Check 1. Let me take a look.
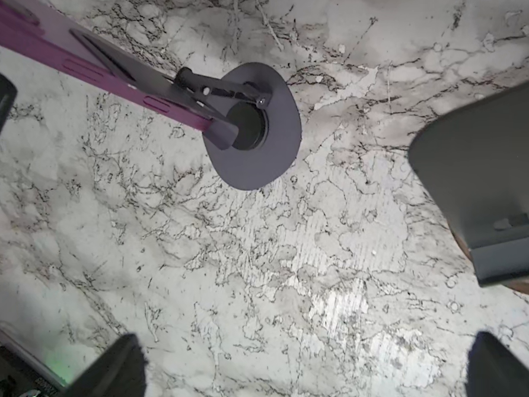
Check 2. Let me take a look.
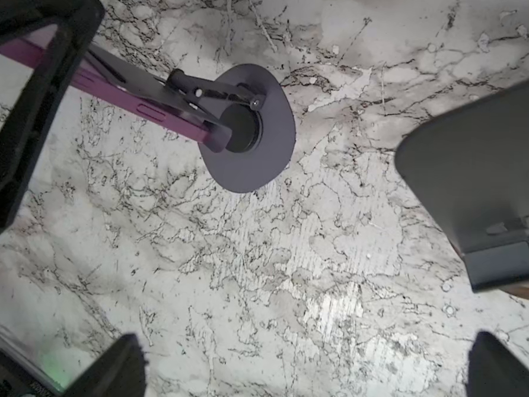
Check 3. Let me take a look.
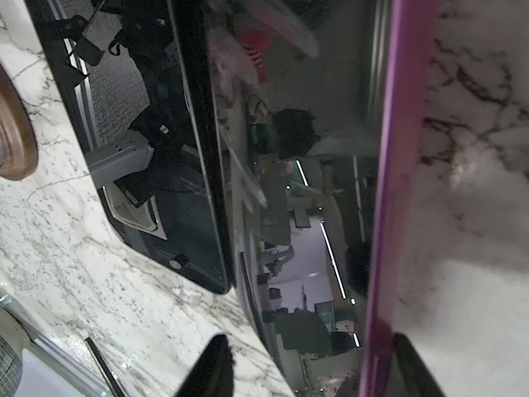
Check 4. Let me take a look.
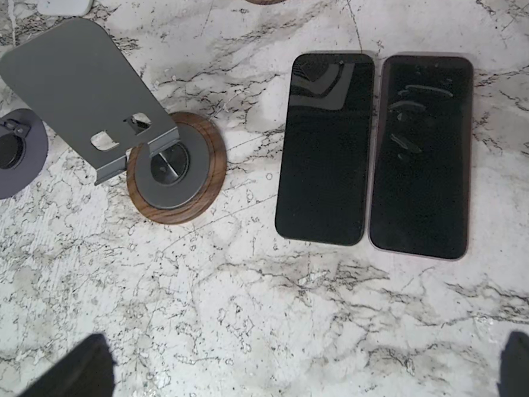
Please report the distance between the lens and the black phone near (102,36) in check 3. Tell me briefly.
Roughly 0.120 meters from the viewpoint.

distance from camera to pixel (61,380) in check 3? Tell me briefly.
Roughly 0.517 meters from the viewpoint.

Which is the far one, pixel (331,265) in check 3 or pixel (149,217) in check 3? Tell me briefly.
Farther: pixel (149,217) in check 3

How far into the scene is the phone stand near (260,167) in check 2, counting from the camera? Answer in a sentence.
It's 0.285 meters away.

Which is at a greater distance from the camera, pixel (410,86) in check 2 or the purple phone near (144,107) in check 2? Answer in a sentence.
Pixel (410,86) in check 2 is deeper.

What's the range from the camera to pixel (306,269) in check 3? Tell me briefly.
Looks like 0.104 meters.

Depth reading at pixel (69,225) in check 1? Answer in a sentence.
The depth is 0.421 meters.

